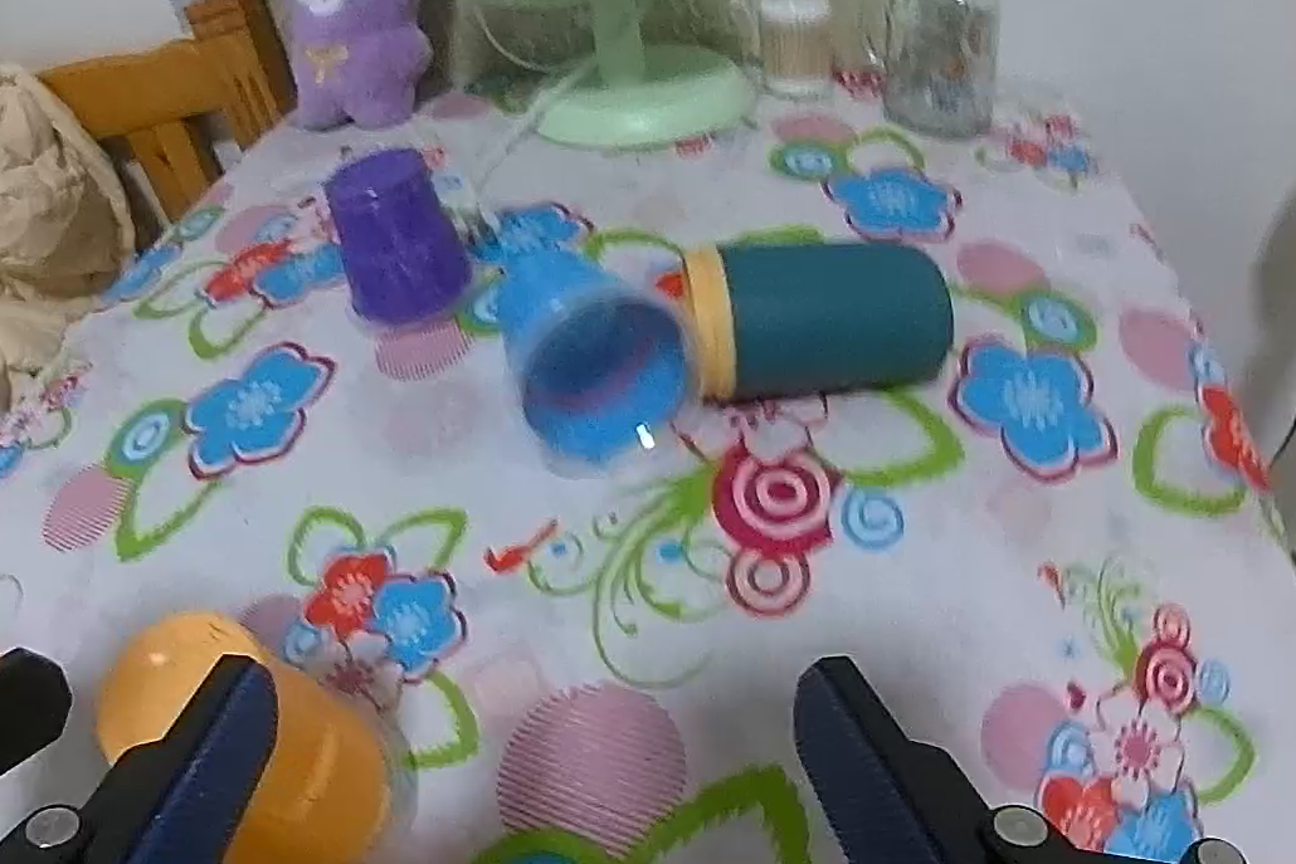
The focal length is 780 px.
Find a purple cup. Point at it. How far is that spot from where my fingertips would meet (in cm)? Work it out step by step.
Where the fingertips would meet: pixel (539, 674), depth ~ 12.9 cm
Purple cup: pixel (403, 249), depth ~ 36.8 cm
Ahead = object depth - fingertip depth = 36.8 - 12.9 = 23.9 cm
Right of the fingertips ~ -6.5 cm
Down from the fingertips ~ -14.0 cm
Distance = sqrt(ahead**2 + right**2 + down**2) = sqrt(23.9**2 + (-6.5)**2 + (-14.0)**2) = 28.5 cm
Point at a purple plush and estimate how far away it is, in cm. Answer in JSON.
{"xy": [361, 50], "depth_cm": 56.7}
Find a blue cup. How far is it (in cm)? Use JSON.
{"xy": [599, 357], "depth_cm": 34.0}
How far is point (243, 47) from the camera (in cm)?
63.9
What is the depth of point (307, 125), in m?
0.64
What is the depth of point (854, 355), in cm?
28.8
